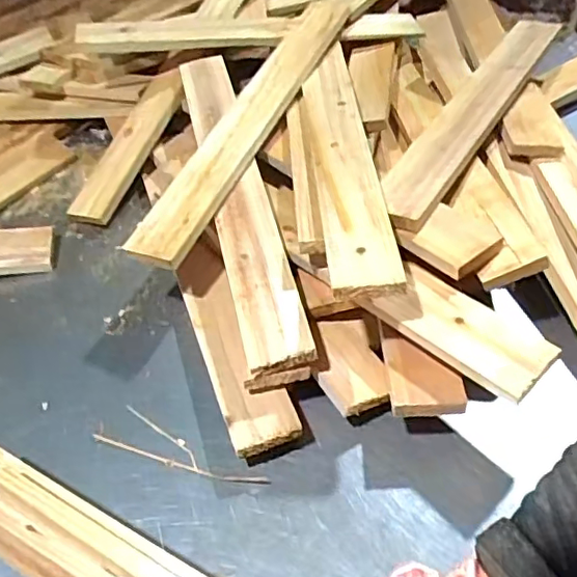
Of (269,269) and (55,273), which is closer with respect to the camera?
(269,269)

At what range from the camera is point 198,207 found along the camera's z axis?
61.8 centimetres

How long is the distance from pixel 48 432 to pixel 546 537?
0.43 m

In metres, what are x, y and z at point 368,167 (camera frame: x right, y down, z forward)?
(0.079, -0.119, 0.608)

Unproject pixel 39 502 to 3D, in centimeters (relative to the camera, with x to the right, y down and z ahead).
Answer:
(-17.8, 15.4, 44.2)

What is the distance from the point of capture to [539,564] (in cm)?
32.3

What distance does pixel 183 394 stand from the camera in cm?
58.1

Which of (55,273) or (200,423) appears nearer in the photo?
(200,423)

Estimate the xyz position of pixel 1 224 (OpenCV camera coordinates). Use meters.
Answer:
(-0.360, -0.080, 0.772)

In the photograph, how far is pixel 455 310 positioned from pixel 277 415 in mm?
177

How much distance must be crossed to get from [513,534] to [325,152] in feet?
1.36

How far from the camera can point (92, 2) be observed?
128.2 cm

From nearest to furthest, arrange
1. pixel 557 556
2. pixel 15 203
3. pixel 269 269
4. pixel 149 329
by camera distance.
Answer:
pixel 557 556 → pixel 269 269 → pixel 149 329 → pixel 15 203

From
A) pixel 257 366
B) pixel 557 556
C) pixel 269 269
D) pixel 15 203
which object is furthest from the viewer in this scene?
pixel 15 203

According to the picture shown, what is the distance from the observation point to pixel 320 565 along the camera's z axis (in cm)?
47.3

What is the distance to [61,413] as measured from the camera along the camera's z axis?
0.59 metres

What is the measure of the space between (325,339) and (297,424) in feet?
0.31

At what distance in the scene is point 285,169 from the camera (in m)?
0.70

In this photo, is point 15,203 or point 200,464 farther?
point 15,203

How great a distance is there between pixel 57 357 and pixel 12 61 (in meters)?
0.54

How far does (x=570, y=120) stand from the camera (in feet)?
2.77

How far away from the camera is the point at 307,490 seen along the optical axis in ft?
1.70

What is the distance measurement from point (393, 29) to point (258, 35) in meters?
0.19
